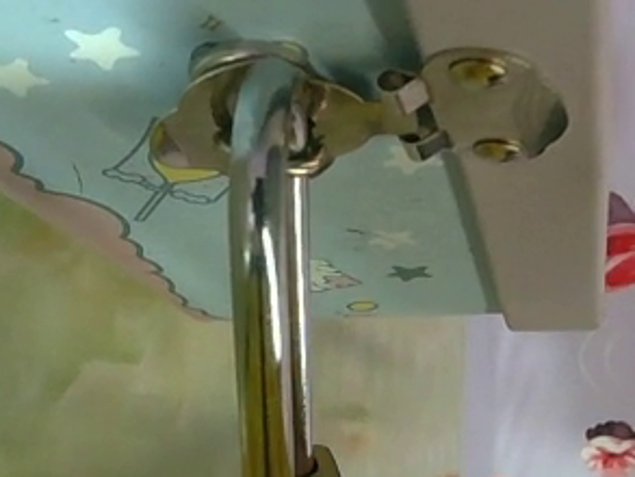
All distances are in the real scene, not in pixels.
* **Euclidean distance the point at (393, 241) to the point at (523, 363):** 20 inches
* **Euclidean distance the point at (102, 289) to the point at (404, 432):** 10 inches
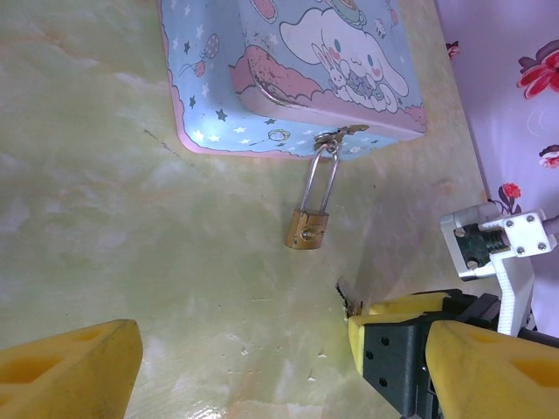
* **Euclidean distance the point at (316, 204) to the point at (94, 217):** 6 inches
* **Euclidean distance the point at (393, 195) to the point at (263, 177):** 7 inches
